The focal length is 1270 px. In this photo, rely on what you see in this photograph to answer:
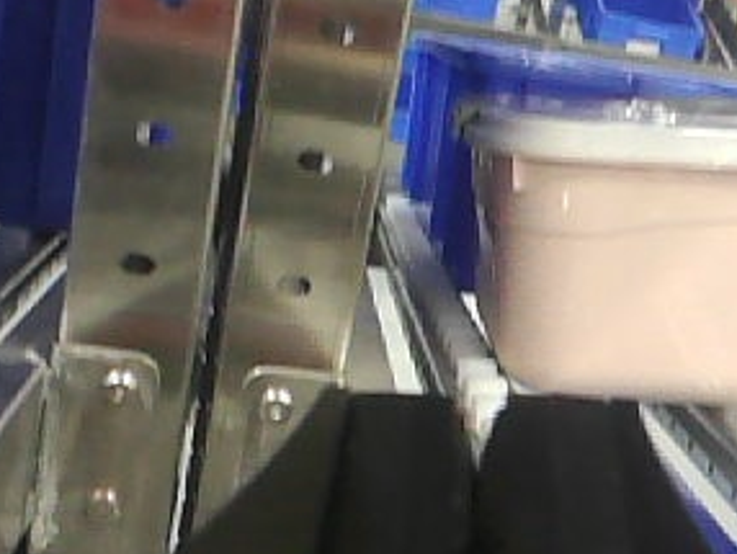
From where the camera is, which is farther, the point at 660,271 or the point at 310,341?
the point at 660,271

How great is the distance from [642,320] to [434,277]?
0.16 meters

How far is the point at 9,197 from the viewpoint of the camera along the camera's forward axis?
77.2 cm

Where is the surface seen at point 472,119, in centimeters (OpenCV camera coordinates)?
(5.1, -7.7, 61.8)

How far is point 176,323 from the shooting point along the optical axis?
0.47 m

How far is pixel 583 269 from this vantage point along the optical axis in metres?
0.64

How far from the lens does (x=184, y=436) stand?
0.48 m

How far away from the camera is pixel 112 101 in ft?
1.44

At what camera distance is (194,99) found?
44.0 centimetres

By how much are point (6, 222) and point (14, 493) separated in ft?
1.17

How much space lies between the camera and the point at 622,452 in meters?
0.10

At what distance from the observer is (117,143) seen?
1.455 ft

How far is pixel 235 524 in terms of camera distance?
9.2 centimetres

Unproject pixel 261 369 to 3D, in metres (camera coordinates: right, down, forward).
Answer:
(-0.040, 0.034, 0.482)

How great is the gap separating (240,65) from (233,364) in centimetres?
11.3

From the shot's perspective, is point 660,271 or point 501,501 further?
point 660,271

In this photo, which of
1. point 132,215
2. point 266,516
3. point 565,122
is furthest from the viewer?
point 565,122

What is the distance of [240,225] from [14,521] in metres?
0.12

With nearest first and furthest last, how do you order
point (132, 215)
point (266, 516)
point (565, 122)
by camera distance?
point (266, 516) → point (132, 215) → point (565, 122)

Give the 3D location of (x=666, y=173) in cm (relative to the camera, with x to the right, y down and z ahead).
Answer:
(14.7, -5.1, 62.1)

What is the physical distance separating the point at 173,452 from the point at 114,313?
59mm

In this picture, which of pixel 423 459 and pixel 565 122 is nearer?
pixel 423 459
